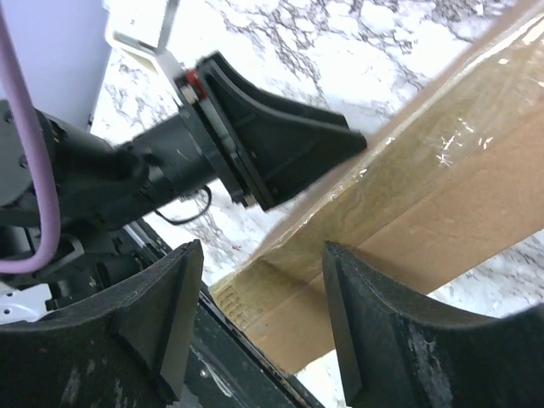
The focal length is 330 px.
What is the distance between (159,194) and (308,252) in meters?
0.141

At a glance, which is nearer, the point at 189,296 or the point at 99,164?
the point at 189,296

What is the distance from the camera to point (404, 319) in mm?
61

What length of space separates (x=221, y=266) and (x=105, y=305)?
0.360 m

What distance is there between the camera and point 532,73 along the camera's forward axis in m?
0.106

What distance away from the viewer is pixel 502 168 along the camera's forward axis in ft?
0.371

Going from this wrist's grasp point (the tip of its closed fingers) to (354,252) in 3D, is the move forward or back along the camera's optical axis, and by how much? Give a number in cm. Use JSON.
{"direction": "back", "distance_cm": 1.9}

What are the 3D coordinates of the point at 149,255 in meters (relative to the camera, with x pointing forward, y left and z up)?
(0.508, 0.192, -0.075)

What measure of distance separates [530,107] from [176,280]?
12.9 cm

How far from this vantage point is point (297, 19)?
35.2 cm

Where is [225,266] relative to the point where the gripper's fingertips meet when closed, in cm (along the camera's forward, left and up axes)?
(28.0, 5.7, -5.8)

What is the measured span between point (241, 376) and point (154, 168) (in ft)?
1.036

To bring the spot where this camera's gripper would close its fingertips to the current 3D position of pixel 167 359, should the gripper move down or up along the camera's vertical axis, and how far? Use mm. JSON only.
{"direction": "down", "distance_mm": 28}

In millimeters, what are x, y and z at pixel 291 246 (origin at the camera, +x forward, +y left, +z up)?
(139, -7, -17)

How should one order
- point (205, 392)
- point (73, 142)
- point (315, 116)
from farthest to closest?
point (205, 392), point (315, 116), point (73, 142)

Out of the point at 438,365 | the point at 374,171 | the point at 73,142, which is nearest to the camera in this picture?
the point at 438,365

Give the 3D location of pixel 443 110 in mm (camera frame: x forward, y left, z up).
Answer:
(116, -59, 33)

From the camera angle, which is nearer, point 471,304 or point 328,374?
point 471,304

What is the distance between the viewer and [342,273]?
0.111m

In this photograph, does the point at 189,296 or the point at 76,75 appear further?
the point at 76,75

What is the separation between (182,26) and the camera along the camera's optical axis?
0.442 meters

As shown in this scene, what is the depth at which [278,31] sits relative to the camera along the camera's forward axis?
365 mm

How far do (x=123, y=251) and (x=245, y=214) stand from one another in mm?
238

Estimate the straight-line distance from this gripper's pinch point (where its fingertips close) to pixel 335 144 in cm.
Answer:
11.2

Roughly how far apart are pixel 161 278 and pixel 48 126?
0.388ft

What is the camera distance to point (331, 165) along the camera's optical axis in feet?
0.771

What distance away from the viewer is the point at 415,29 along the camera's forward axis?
0.292 m
